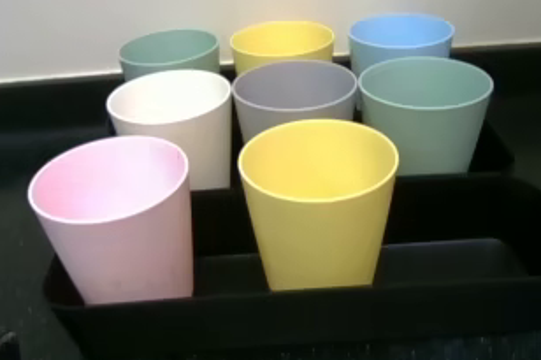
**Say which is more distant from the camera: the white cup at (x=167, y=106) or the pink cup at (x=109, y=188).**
The white cup

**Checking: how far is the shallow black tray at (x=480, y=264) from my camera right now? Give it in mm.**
337 mm

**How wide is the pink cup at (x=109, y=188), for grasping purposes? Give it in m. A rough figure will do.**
0.07 m

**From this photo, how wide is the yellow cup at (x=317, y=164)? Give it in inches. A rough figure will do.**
3 in

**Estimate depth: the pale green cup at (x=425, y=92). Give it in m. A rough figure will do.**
0.40 m

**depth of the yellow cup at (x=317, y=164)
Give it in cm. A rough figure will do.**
32 cm

